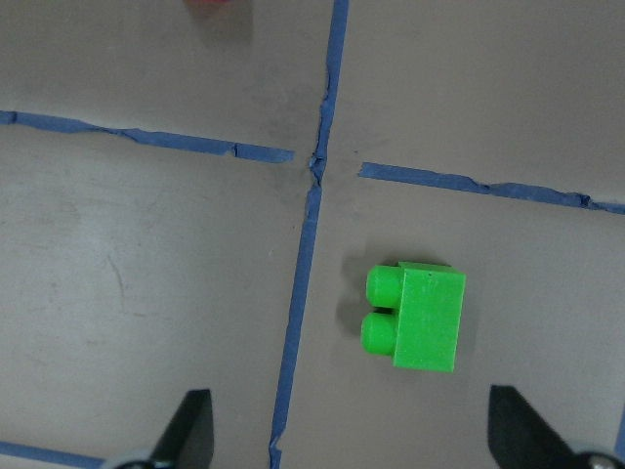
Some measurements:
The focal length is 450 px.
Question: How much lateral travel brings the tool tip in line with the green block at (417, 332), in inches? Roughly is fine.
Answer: 2 inches to the right

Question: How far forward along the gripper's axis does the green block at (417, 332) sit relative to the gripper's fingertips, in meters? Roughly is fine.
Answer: approx. 0.12 meters

